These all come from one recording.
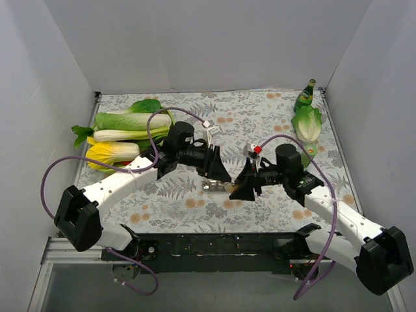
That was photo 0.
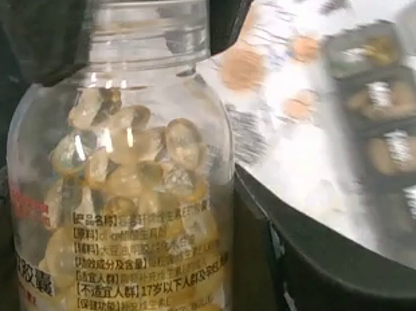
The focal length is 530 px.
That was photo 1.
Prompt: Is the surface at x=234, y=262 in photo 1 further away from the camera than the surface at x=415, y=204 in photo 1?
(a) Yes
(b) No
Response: b

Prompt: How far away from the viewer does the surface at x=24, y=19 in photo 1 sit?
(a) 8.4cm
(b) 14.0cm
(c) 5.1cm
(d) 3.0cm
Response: a

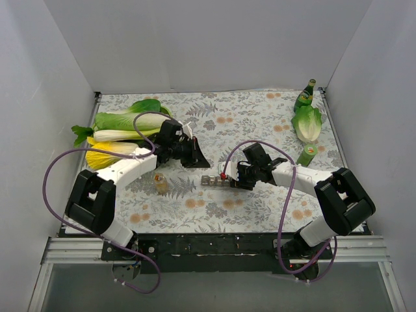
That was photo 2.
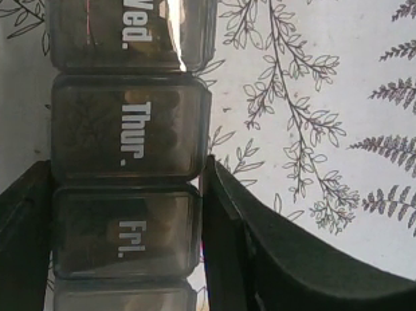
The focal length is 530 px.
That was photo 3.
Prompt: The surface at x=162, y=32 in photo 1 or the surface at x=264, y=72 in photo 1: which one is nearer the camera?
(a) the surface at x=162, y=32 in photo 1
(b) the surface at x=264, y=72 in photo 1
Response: a

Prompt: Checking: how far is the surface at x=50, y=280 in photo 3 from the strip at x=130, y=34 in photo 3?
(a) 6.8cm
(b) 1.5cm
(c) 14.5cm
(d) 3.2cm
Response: a

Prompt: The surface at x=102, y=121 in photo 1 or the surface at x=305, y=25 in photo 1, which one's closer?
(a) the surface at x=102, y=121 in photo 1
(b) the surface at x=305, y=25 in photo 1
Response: a

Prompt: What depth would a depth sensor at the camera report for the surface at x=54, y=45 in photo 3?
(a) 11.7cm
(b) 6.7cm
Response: a

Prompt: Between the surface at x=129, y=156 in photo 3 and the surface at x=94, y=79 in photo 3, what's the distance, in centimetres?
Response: 2.1cm

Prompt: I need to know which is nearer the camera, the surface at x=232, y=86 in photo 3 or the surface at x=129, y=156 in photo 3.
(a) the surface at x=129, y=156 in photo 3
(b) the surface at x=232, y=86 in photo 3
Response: a

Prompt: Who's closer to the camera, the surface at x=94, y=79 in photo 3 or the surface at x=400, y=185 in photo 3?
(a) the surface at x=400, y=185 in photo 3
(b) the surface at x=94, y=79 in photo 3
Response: b

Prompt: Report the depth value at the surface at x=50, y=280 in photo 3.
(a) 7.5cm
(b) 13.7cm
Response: b

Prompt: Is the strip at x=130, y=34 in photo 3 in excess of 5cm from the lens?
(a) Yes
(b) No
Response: a

